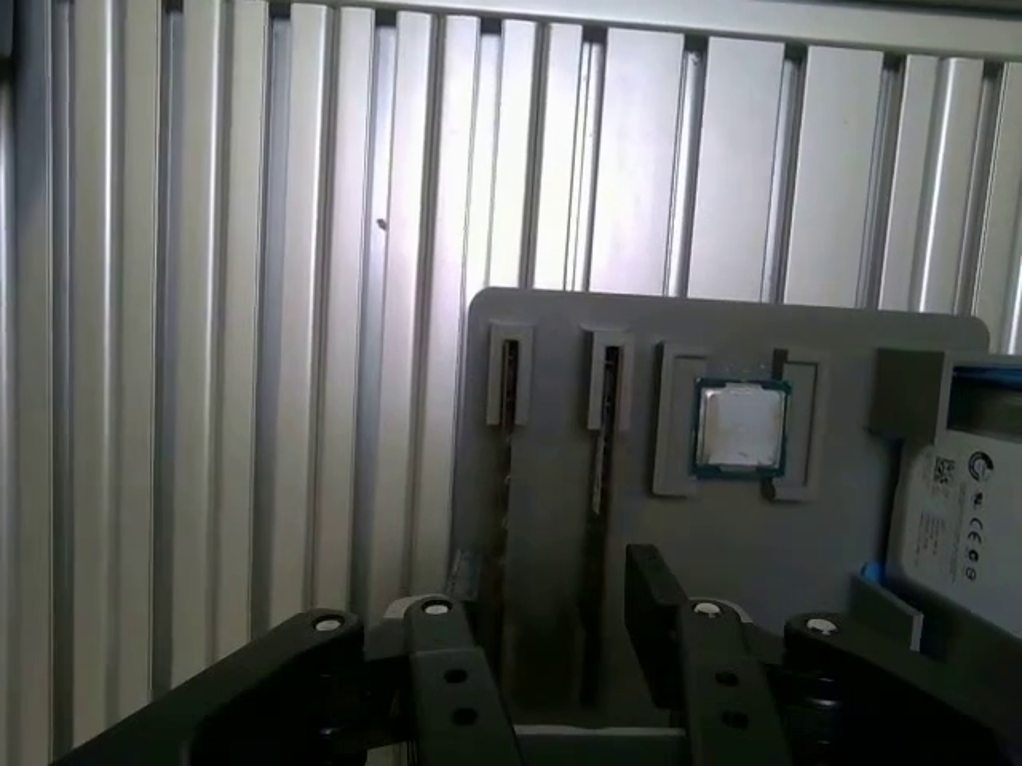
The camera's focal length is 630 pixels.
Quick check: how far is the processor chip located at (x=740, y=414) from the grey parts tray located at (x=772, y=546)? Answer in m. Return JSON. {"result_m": 0.059}
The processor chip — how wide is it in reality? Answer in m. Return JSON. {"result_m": 0.034}
